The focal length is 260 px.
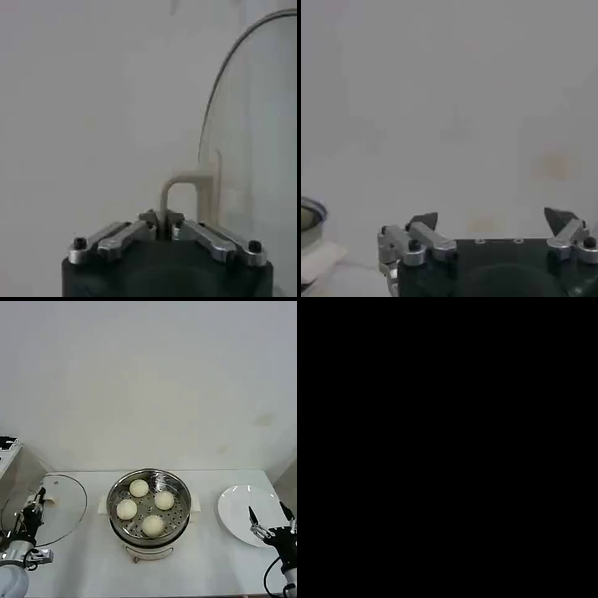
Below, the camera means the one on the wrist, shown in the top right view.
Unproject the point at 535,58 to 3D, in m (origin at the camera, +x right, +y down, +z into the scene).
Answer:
(0.201, -0.210, 0.596)

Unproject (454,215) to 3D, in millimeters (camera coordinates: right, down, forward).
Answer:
(15, 168, 657)

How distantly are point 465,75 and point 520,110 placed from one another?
0.156 metres

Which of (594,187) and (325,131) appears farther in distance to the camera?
(325,131)

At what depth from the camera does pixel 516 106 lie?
2.010 ft

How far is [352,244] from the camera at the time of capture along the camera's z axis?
27.51 inches

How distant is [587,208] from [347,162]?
60.7 centimetres

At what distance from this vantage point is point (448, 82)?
63.6 centimetres

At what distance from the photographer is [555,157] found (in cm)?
60.3

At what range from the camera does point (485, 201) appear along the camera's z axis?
0.641 metres

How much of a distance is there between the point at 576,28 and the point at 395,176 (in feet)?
1.833

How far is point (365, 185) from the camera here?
691mm

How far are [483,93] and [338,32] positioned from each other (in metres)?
0.383

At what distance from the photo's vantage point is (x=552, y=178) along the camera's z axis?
60.8 cm

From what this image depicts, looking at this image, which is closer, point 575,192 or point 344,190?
point 575,192

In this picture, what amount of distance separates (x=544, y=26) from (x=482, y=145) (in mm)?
310

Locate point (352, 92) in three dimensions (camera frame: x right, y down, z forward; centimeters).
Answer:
(-23.5, -13.8, 68.2)

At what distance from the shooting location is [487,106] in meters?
0.624

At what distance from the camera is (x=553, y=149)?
60.3 centimetres

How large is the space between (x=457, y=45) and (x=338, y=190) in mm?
467
